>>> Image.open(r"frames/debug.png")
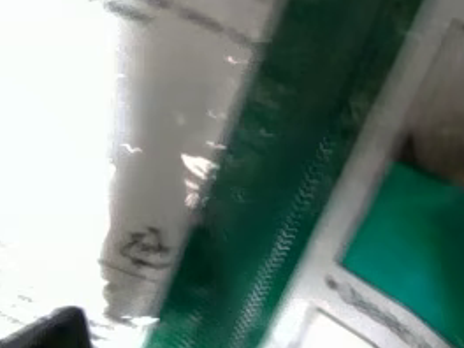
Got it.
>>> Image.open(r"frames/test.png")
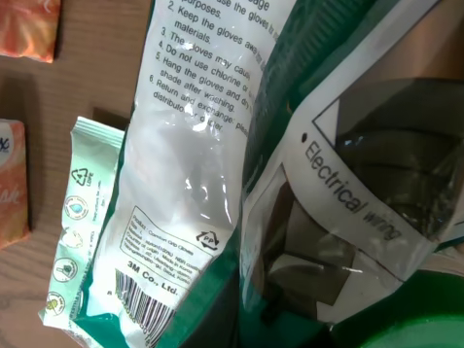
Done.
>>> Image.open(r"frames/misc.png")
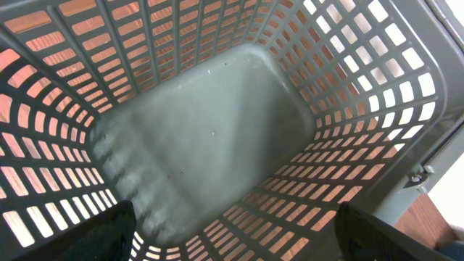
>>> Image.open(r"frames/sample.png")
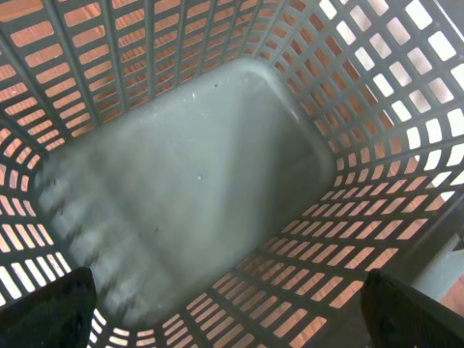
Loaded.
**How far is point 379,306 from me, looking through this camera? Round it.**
approximately 0.09 m

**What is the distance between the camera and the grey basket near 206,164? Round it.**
approximately 0.37 m

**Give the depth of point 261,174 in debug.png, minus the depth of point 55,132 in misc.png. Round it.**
-0.15 m

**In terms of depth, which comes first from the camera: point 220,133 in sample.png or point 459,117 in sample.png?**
point 459,117 in sample.png

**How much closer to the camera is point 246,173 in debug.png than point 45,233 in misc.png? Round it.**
0.08 m

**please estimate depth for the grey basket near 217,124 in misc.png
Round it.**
approximately 0.37 m

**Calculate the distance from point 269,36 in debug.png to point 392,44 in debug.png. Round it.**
approximately 0.02 m

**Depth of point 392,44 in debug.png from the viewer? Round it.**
approximately 0.08 m

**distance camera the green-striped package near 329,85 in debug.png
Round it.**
approximately 0.09 m

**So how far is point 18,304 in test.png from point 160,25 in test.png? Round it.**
approximately 0.21 m

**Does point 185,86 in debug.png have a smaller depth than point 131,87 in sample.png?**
yes

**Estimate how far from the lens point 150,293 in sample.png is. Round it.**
approximately 0.33 m

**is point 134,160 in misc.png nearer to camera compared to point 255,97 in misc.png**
yes

